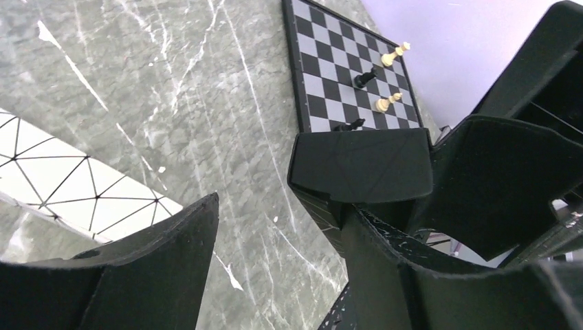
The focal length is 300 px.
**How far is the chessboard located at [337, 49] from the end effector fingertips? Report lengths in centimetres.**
43.2 centimetres

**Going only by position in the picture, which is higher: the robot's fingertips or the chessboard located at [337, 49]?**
the chessboard located at [337, 49]

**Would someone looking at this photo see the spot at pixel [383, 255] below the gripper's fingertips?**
yes

